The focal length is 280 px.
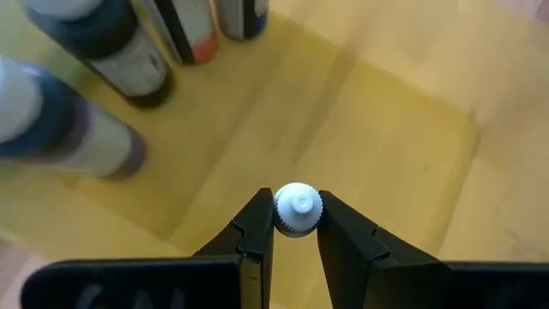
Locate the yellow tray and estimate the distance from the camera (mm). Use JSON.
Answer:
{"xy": [360, 129], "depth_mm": 185}

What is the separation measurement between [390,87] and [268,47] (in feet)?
0.292

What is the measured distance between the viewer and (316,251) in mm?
167

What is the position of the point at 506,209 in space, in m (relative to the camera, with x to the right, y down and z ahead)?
(0.152, 0.034, 0.182)

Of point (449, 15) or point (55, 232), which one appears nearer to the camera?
point (55, 232)

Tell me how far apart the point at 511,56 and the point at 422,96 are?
83 millimetres

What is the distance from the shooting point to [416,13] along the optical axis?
8.18 inches

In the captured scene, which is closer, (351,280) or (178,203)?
(351,280)

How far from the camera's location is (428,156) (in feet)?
0.606

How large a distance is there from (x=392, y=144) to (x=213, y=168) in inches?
4.64

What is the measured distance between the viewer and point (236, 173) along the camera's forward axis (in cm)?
17.2

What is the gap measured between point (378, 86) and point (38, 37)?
8.95 inches

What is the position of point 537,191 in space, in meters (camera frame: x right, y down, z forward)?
(0.176, 0.024, 0.186)

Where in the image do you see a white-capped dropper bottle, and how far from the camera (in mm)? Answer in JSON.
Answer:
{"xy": [298, 209], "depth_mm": 91}

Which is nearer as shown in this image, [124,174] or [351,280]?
[351,280]

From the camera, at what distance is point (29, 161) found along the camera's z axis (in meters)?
0.098

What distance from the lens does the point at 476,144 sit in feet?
0.622

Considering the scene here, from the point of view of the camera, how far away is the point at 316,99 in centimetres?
18.6

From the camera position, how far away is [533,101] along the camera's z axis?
0.657ft
